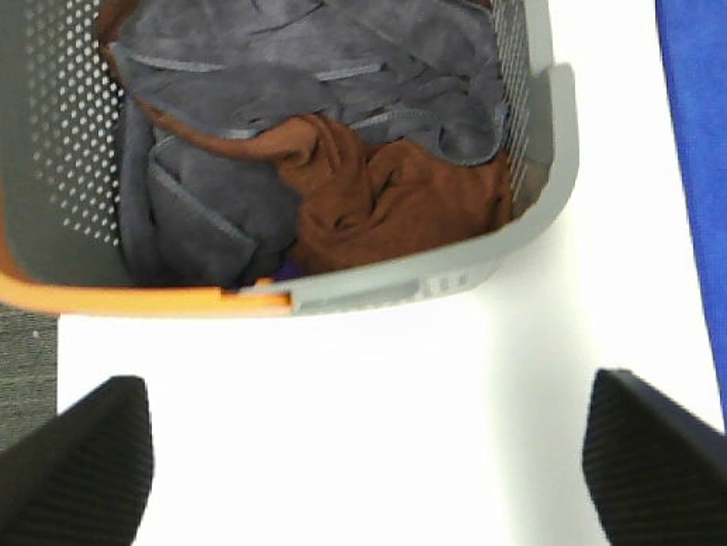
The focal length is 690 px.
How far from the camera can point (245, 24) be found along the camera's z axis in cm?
42.9

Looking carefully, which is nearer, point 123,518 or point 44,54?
point 123,518

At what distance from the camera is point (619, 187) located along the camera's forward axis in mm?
454

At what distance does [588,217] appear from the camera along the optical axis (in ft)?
1.488

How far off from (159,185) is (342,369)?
164mm

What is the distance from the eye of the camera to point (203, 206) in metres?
0.415

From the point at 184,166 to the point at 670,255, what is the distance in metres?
0.311

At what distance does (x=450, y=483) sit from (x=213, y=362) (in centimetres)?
17.2

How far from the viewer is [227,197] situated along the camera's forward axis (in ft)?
1.379

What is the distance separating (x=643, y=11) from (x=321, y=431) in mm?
357

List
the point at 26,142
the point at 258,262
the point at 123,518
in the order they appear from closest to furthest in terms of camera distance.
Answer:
the point at 123,518, the point at 26,142, the point at 258,262

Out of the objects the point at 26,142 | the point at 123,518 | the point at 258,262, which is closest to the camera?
the point at 123,518

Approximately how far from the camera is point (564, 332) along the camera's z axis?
0.444 meters

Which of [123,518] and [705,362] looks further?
[705,362]

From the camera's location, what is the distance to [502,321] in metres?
0.449

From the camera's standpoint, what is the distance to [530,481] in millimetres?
432

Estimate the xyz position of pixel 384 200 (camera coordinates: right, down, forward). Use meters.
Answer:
(0.013, -0.045, 0.429)

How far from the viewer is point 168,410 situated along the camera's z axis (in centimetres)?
46.7

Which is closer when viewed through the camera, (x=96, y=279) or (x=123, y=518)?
(x=123, y=518)

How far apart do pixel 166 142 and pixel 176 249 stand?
0.073 m

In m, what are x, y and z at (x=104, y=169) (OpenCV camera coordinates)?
(-0.156, -0.063, 0.420)

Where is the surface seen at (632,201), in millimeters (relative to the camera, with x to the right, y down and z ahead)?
(175, -46, 452)

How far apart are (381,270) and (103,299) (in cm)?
11.4
